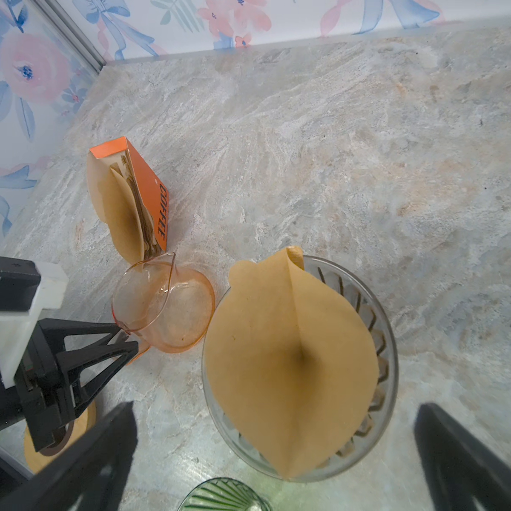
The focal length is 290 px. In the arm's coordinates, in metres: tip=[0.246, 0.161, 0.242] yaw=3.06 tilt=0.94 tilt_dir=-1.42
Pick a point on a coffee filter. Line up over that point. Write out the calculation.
Coffee filter: pixel (288, 363)
Going straight down, the gripper lands at: (315, 409)
Gap right in the picture ≈ -0.024 m
Gap up in the picture ≈ 0.028 m
Picture right, in the arm's axes = (cos(yaw), sin(yaw)) = (cos(3.06), sin(3.06)) = (-0.997, 0.082)
Picture up, in the arm's axes = (-sin(yaw), cos(yaw)) = (-0.082, -0.997)
Move = gap right · picture right + gap up · picture up = -0.024 · (-0.997, 0.082) + 0.028 · (-0.082, -0.997) = (0.022, -0.030) m
Goal = tip + move = (0.246, 0.161) + (0.022, -0.030) = (0.268, 0.131) m
Length of the move = √(0.022² + (-0.030)²) = 0.037 m
Already lined up (within 0.02 m)? 0.037 ≥ 0.02, so no
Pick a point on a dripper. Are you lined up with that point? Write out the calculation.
Dripper: pixel (383, 318)
Going straight down, the gripper lands at: (315, 409)
Gap right in the picture ≈ 0.043 m
Gap up in the picture ≈ 0.042 m
Picture right, in the arm's axes = (cos(yaw), sin(yaw)) = (cos(3.06), sin(3.06)) = (-0.997, 0.082)
Picture up, in the arm's axes = (-sin(yaw), cos(yaw)) = (-0.082, -0.997)
Move = gap right · picture right + gap up · picture up = 0.043 · (-0.997, 0.082) + 0.042 · (-0.082, -0.997) = (-0.046, -0.038) m
Goal = tip + move = (0.246, 0.161) + (-0.046, -0.038) = (0.200, 0.123) m
Length of the move = √((-0.046)² + (-0.038)²) = 0.060 m
Lined up (within 0.02 m)? 0.060 ≥ 0.02, so no
